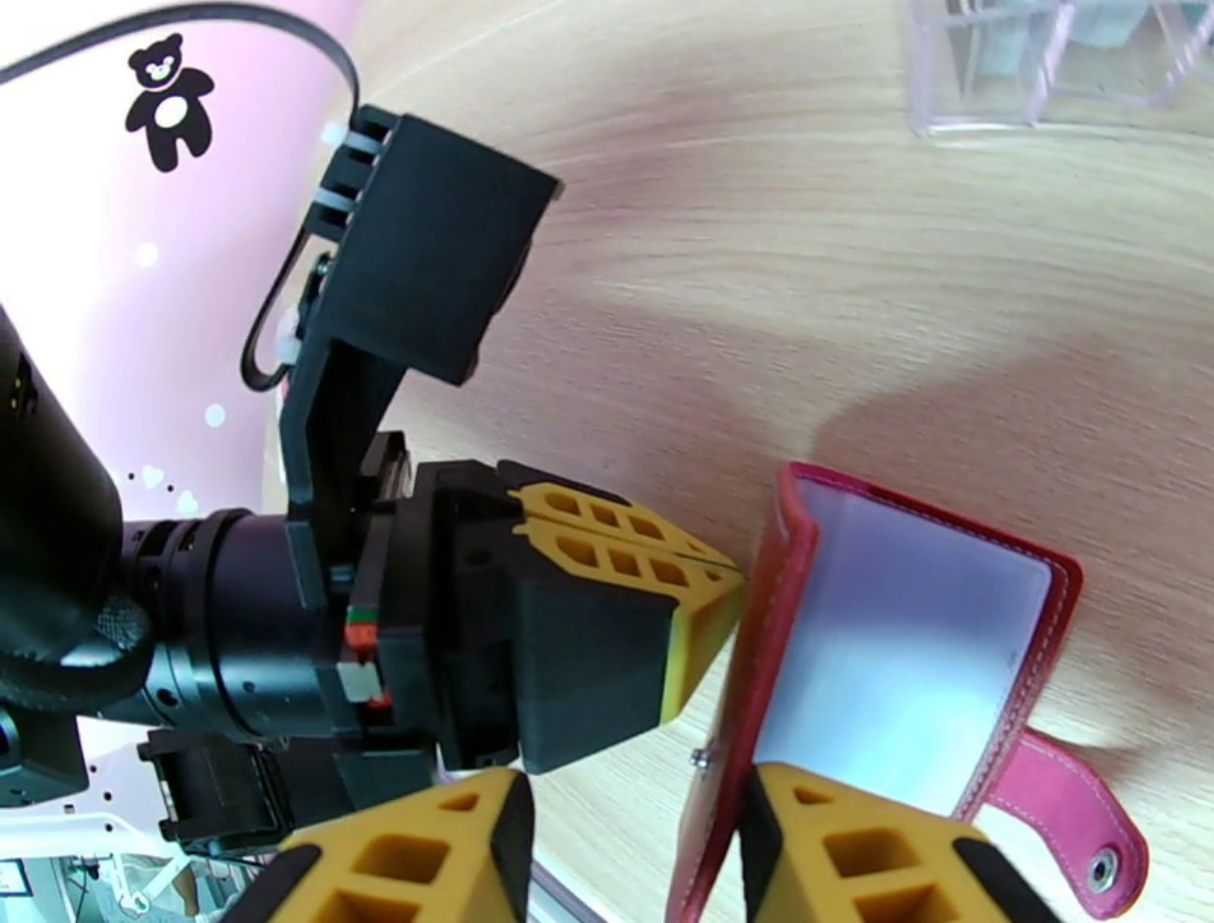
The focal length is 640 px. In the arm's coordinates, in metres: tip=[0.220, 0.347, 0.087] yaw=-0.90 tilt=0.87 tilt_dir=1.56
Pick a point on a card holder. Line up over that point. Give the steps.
Card holder: at (903, 626)
Going straight down, the gripper lands at: (841, 683)
Offset right in the image ≈ 0.015 m
Offset up in the image ≈ 0.016 m
Image right, in the arm's axes = (cos(yaw), sin(yaw)) = (cos(-0.90), sin(-0.90)) = (0.622, -0.783)
Image up, in the arm's axes = (-sin(yaw), cos(yaw)) = (0.783, 0.622)
Move = offset right × image right + offset up × image up = 0.015 × (0.622, -0.783) + 0.016 × (0.783, 0.622) = (0.022, -0.002) m
New position = tip + move = (0.220, 0.347) + (0.022, -0.002) = (0.242, 0.345) m
Length of the move = √(0.022² + (-0.002)²) = 0.022 m
Already lined up (within 0.02 m)? 0.022 ≥ 0.02, so no
